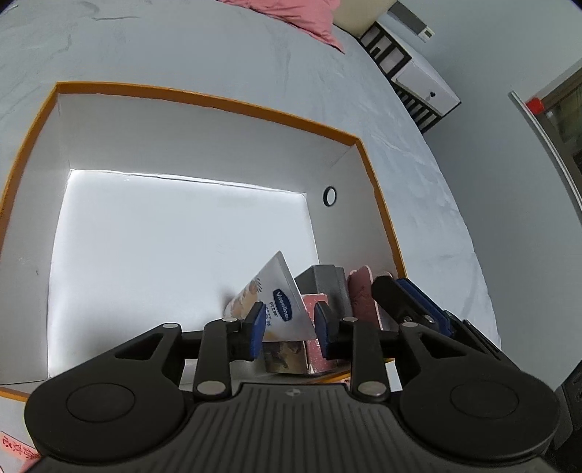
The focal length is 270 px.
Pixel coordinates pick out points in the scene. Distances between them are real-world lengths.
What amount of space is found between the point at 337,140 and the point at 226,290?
0.186 metres

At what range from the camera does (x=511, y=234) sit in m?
1.032

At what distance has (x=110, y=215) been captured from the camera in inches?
8.83

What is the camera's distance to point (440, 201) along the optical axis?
61.6 cm

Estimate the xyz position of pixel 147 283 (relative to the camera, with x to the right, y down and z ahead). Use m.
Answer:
(-0.129, 0.041, 0.219)

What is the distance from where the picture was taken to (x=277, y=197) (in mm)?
333

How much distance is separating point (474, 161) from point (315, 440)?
153.9 centimetres

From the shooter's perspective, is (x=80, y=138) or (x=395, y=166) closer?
(x=80, y=138)

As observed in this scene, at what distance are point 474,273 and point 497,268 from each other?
0.800 meters

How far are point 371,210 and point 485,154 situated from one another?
1.332m

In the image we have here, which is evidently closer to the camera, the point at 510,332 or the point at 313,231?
the point at 313,231

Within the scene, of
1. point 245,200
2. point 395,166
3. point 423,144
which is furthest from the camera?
point 423,144

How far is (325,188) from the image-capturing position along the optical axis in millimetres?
313

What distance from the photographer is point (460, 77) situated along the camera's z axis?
115.8 cm

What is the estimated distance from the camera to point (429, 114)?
121.3 centimetres

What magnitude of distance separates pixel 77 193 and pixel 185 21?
0.498 metres

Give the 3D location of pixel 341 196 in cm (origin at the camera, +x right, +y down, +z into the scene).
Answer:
(5.4, -4.4, 29.1)

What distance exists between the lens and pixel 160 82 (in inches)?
13.04

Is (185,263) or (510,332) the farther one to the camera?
(510,332)

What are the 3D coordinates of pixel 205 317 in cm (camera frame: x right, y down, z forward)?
(-7.8, 7.3, 23.3)

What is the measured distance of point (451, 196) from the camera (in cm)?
68.1

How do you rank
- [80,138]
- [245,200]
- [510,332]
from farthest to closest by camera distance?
[510,332], [245,200], [80,138]

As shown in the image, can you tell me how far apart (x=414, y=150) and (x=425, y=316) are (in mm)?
649
